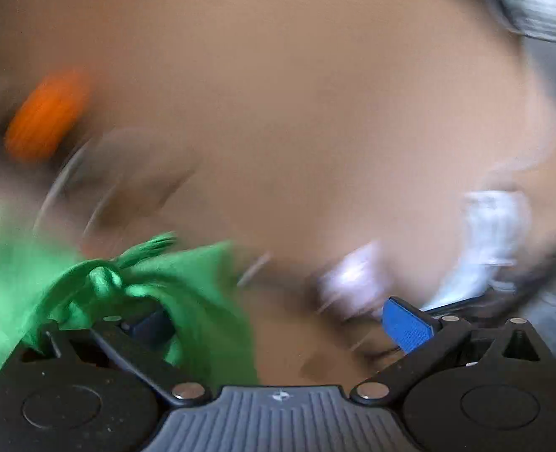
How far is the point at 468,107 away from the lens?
19.2 centimetres

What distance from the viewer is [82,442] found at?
0.034m

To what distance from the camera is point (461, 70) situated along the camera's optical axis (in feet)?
0.579

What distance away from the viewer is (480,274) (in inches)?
10.18

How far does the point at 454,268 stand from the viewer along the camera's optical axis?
11.21 inches

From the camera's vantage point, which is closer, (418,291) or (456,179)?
(456,179)

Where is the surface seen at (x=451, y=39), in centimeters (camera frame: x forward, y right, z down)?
(16.5, 11.9, -12.9)

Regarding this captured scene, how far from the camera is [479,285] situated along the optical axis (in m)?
0.260

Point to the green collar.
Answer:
[117,277]

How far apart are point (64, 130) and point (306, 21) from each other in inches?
8.65

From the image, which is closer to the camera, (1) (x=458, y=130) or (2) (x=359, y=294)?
(1) (x=458, y=130)

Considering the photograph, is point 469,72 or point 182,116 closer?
point 469,72

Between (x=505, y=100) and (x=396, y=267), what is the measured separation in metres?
0.184

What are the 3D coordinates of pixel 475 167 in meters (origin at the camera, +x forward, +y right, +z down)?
(0.219, 0.161, -0.048)

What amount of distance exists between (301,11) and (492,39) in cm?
13.8

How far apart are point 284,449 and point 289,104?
22.3 cm

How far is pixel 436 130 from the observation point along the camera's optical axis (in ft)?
0.691

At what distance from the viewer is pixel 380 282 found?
26.9 cm
